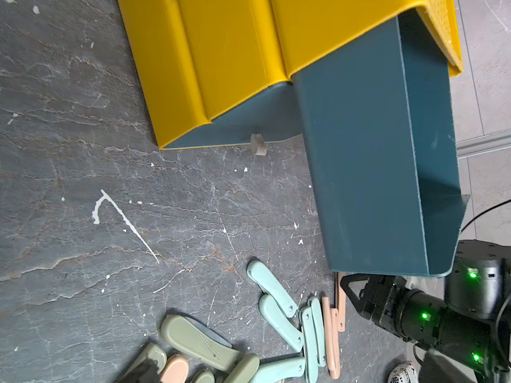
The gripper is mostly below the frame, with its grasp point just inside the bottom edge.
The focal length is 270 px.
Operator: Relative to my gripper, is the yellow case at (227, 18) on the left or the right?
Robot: left
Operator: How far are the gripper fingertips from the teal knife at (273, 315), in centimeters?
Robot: 23.8
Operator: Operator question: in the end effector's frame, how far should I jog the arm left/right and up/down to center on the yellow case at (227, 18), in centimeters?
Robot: left: 3.9, up: 11.7
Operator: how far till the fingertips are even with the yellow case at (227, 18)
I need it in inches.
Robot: 5.3
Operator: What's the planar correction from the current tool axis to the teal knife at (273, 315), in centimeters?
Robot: left: 2.3, down: 15.2
